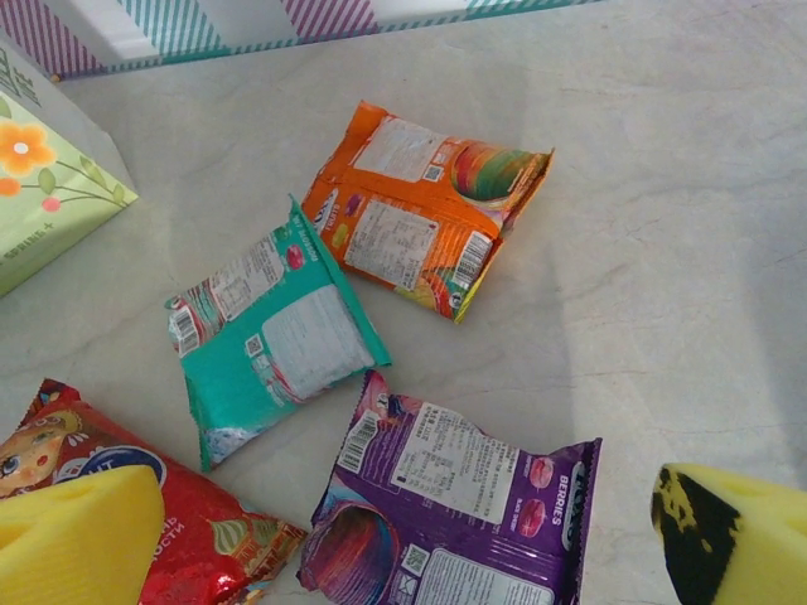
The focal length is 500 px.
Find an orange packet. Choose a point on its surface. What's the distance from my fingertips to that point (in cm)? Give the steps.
Where the fingertips would meet: pixel (405, 490), depth ~ 9.3 cm
Orange packet: pixel (423, 208), depth ~ 33.0 cm
Forward = object depth - fingertip depth = 33.0 - 9.3 = 23.7 cm
Right of the fingertips ~ 1.5 cm
Down from the fingertips ~ -9.9 cm
Distance = sqrt(forward**2 + right**2 + down**2) = sqrt(23.7**2 + 1.5**2 + (-9.9)**2) = 25.7 cm
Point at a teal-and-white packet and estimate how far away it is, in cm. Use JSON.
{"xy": [271, 334], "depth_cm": 31.6}
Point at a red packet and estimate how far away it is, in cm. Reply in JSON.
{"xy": [202, 536], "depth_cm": 27.7}
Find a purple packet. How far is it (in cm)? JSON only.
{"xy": [454, 504], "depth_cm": 25.0}
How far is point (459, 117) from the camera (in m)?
0.397
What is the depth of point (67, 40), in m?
0.561
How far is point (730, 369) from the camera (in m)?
0.274
